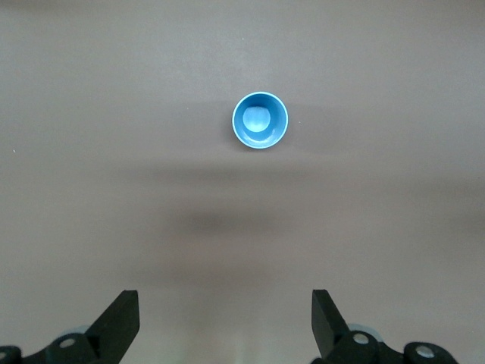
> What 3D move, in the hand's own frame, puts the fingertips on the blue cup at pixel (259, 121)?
1.4 inches to the right, then 5.5 inches up, then 14.0 inches forward
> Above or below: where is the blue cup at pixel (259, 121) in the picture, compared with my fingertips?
above
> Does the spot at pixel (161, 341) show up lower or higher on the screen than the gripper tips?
lower
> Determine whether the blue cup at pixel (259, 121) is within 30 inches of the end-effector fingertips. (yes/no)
yes
